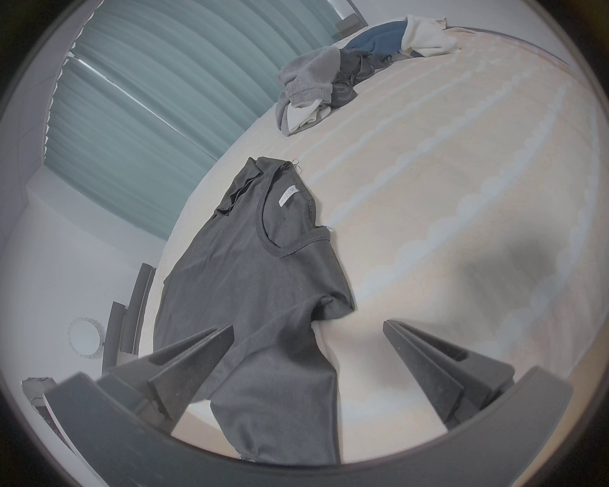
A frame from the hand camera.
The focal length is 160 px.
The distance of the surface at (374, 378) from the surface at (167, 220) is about 258 cm.
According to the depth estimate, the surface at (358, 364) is 9 cm from the camera.
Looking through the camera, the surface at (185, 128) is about 109 cm away.
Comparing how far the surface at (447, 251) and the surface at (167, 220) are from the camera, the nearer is the surface at (447, 251).
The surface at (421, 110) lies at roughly 14 cm from the camera.
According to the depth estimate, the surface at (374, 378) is 8 cm from the camera.
